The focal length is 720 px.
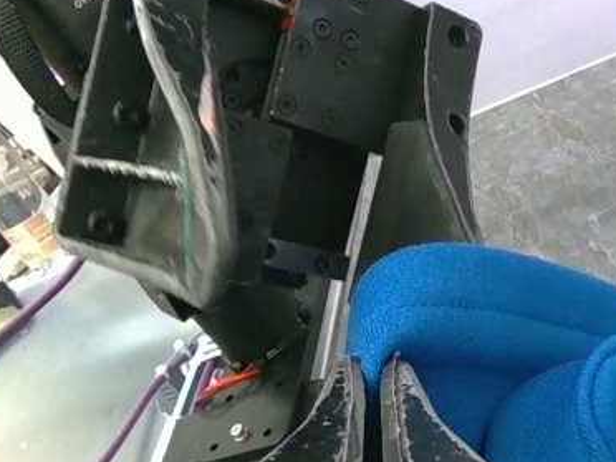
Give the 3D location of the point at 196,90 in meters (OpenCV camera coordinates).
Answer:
(-0.024, -0.030, 0.162)

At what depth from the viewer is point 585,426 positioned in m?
0.147

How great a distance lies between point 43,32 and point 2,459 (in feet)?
1.430

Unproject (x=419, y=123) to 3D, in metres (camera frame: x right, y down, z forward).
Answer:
(0.034, -0.032, 0.213)

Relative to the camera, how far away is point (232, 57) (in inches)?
8.98

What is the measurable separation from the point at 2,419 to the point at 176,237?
568 millimetres

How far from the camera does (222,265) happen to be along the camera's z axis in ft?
0.467

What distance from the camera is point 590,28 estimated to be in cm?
61.8

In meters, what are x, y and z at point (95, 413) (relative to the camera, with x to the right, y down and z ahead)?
(-0.165, 0.144, 0.570)

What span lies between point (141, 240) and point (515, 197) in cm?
36.6

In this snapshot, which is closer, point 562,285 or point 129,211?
point 562,285

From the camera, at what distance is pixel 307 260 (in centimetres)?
23.6

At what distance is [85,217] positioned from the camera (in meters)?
0.192

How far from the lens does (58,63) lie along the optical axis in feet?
0.916

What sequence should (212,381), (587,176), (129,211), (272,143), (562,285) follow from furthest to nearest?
(212,381)
(587,176)
(272,143)
(129,211)
(562,285)

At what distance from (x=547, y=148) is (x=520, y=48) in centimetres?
16.0

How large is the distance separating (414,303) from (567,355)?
0.042m

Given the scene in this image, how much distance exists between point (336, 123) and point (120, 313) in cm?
50.7

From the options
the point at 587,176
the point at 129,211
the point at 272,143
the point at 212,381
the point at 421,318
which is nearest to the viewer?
the point at 421,318

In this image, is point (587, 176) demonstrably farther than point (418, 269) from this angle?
Yes

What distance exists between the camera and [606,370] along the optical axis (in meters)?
0.155

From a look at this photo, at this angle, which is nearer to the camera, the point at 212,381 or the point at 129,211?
the point at 129,211

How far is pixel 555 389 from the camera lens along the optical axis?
15.4 centimetres
